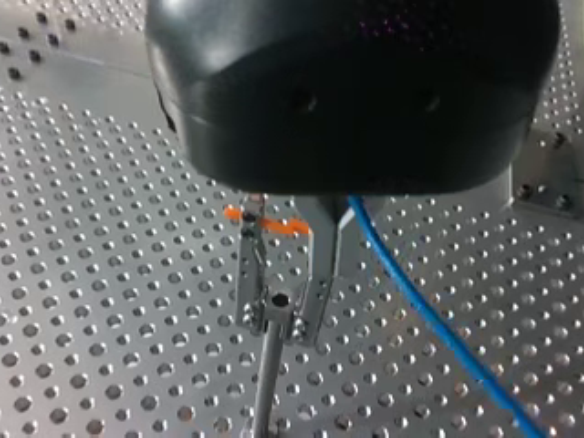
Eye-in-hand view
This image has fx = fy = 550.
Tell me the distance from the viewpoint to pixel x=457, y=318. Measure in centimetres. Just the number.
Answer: 35
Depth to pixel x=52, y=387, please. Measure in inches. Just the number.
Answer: 11
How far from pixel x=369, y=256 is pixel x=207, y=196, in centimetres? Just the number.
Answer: 12
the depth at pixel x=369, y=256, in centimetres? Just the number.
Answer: 37
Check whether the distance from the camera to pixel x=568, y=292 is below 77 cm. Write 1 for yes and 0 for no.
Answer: 1
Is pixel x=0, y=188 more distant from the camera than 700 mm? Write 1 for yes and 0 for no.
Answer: 0
